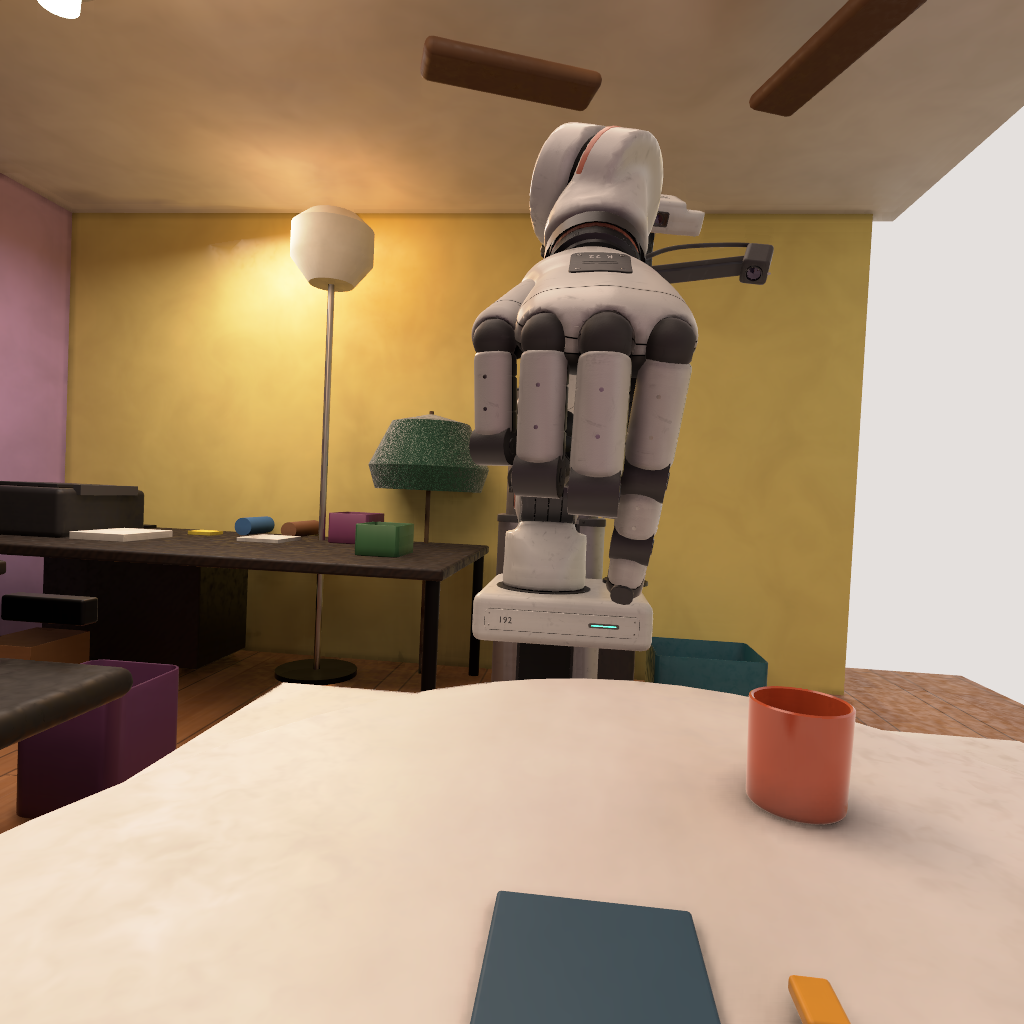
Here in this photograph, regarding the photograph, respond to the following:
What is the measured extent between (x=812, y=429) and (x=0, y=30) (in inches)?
159.32

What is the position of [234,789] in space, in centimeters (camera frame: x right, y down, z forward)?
(-24.7, 24.7, 57.3)

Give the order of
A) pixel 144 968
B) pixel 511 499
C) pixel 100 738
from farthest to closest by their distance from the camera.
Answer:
1. pixel 100 738
2. pixel 511 499
3. pixel 144 968

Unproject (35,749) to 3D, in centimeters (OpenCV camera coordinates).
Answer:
(-143.6, 71.6, 194.1)

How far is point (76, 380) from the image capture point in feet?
13.448

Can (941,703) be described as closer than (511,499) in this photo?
No

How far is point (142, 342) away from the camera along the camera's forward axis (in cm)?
404.7

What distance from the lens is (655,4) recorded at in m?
2.145

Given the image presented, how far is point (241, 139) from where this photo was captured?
311.1 cm

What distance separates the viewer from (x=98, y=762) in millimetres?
1921

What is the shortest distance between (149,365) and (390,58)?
8.308 feet

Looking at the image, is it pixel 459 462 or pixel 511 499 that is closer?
pixel 511 499

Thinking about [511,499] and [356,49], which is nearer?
[511,499]

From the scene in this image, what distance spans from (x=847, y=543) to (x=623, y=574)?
377.9cm

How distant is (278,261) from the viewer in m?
3.943

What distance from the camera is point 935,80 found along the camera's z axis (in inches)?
96.71

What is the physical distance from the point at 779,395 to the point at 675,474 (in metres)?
0.727

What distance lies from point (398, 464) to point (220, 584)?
123.8 cm

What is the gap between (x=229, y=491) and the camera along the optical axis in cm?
400.8

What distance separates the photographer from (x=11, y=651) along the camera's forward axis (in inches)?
116.35

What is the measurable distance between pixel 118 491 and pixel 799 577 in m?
3.706

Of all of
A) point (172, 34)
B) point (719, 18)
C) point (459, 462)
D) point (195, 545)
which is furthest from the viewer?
point (459, 462)

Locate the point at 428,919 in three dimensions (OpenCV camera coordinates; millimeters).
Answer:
(-53, 260, 411)
